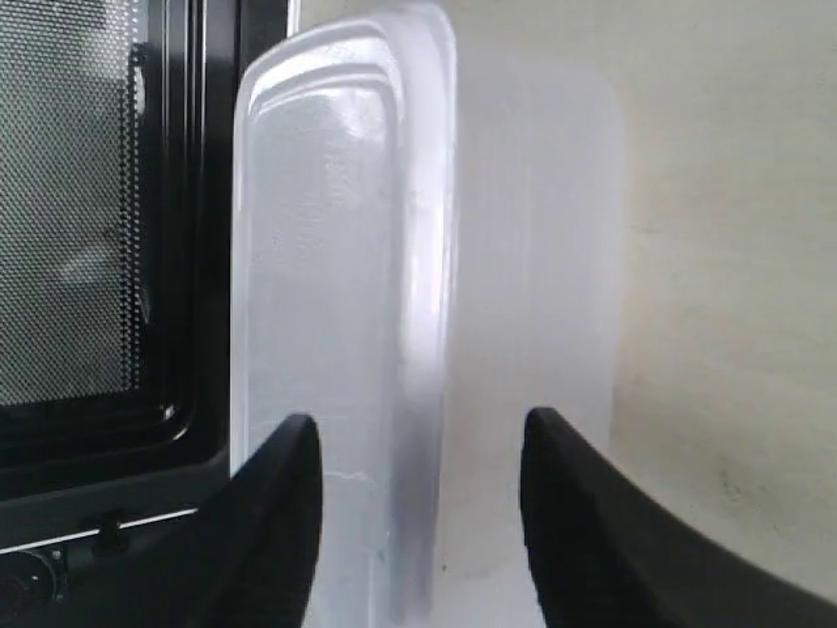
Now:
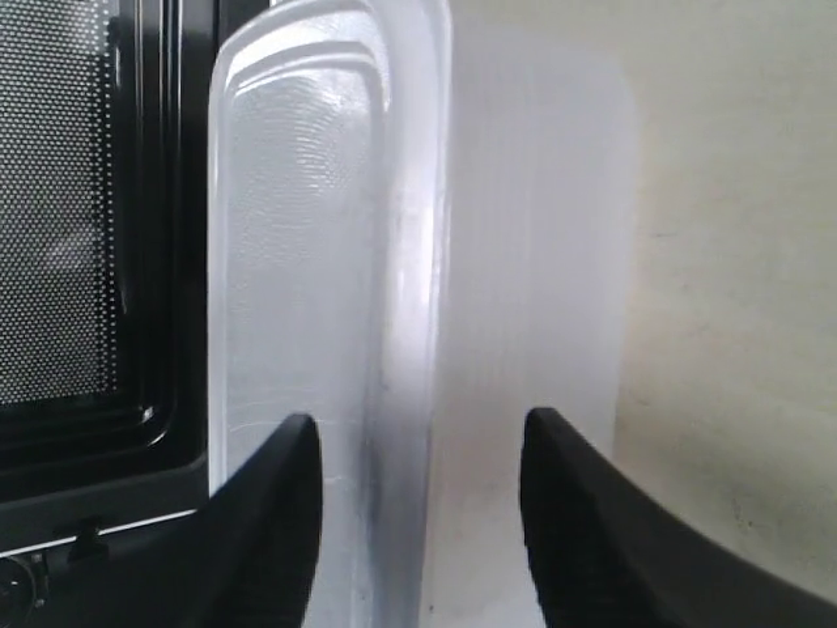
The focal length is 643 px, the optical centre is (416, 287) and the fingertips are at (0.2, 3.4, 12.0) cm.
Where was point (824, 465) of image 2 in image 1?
[801, 434]
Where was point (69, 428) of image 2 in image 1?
[91, 426]
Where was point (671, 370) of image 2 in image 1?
[662, 352]
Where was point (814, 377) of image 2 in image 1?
[790, 355]
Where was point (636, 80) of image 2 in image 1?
[623, 93]
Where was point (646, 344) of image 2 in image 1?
[638, 330]
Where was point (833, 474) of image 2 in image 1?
[810, 442]
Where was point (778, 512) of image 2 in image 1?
[763, 479]
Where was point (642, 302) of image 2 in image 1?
[632, 292]
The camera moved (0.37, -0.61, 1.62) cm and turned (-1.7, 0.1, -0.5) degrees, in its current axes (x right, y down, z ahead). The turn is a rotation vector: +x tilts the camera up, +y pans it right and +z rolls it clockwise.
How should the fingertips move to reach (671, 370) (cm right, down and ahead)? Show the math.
In image 1: (662, 352)
Lens distortion: small
With the camera's turn undone = (662, 352) rotated by (1.7, -0.1, 0.5) degrees = (660, 335)
Parallax in y = 335 − 370 = -35 px
Pixels from centre = 335 − 287 = 48 px
Depth = (focal length × move down − pixels from centre × move ahead) / parallax = (643 × (-0.61) − 48 × 1.62) / (-35) = (-392.23 − 77.76) / (-35) = -469.99 / (-35) = 13.4 cm
Right of the camera = (x − centre x) × depth / focal length = (671 − 416) × 13.4 / 643 = 5.3 cm
Down from the camera = (y − centre y) × depth / focal length = (370 − 287) × 13.4 / 643 = 1.7 cm
Offset = (right, down, depth) − fingertips = (5.3, 1.7, 13.4) − (0.2, 3.4, 12.0) = (5.1, -1.7, 1.4) cm
Between the fingers? no
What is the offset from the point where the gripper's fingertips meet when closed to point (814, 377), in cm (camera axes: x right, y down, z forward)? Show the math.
In image 1: (790, 355)
Lens distortion: small
With the camera's turn undone = (790, 355) rotated by (1.7, -0.1, 0.5) degrees = (787, 339)
Parallax in y = 339 − 377 = -38 px
Pixels from centre = 339 − 287 = 52 px
Depth = (focal length × move down − pixels from centre × move ahead) / parallax = (643 × (-0.61) − 52 × 1.62) / (-38) = (-392.23 − 84.24) / (-38) = -476.47 / (-38) = 12.5 cm
Right of the camera = (x − centre x) × depth / focal length = (814 − 416) × 12.5 / 643 = 7.7 cm
Down from the camera = (y − centre y) × depth / focal length = (377 − 287) × 12.5 / 643 = 1.7 cm
Offset = (right, down, depth) − fingertips = (7.7, 1.7, 12.5) − (0.2, 3.4, 12.0) = (7.5, -1.7, 0.5) cm
Between the fingers? no
